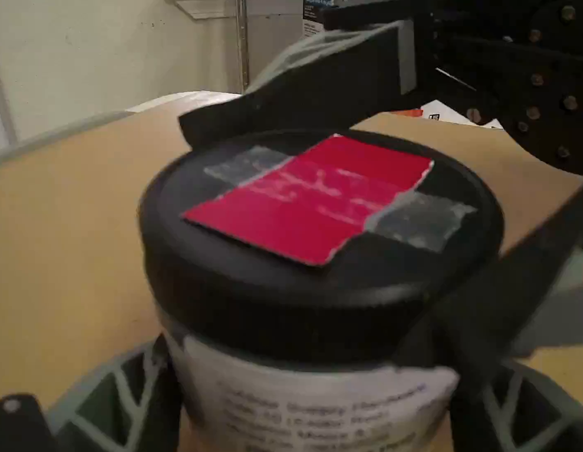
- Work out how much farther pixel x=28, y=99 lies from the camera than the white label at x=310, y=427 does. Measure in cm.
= 78.0
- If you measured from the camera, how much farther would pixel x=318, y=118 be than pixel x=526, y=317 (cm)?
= 7.6
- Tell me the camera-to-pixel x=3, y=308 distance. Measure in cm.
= 16.2
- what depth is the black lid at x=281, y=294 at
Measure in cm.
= 5.9
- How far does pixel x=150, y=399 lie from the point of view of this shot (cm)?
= 8.2
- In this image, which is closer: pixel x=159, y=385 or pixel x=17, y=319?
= pixel x=159, y=385
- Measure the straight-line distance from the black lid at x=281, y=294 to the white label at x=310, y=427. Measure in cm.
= 2.9
